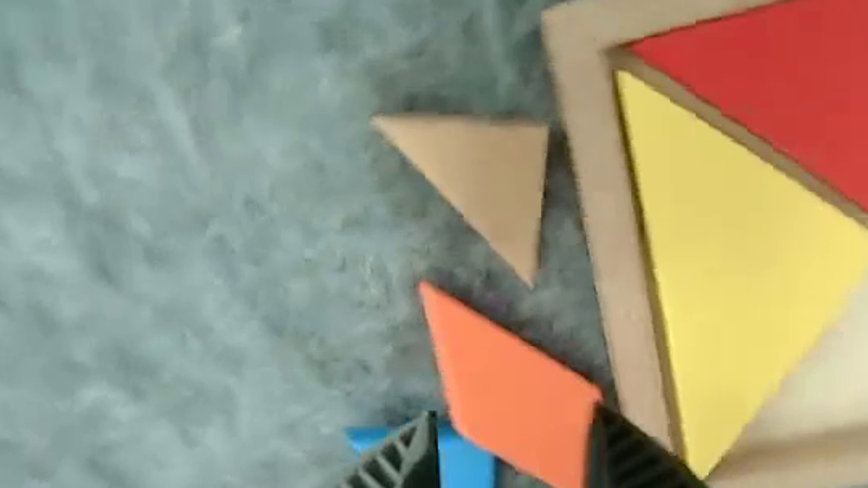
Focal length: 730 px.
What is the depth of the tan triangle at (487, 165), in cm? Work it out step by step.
True size ≈ 2.2 cm
Opposite edges: (450, 202), (534, 121)
Apparent size = √((534 − 450)² + (202 − 121)²) = 117 px
Depth = focal length × true size / apparent size = 730 × 2.2 / 117 = 13.7 cm
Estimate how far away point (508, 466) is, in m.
0.172
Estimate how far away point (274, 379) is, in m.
0.161
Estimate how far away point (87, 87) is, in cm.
13.5
